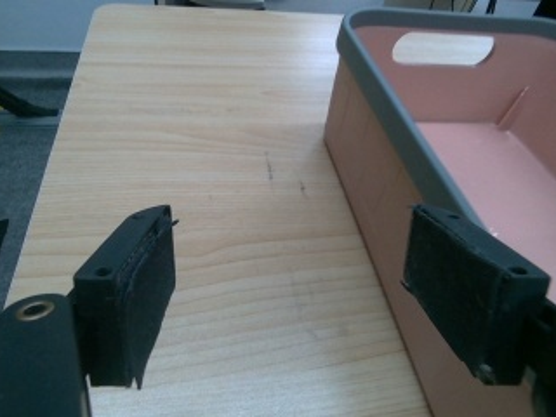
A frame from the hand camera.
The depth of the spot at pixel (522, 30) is 291 millimeters.
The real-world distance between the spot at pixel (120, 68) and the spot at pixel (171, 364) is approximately 270 millimeters.
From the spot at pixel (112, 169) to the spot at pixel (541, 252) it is 287 millimeters.
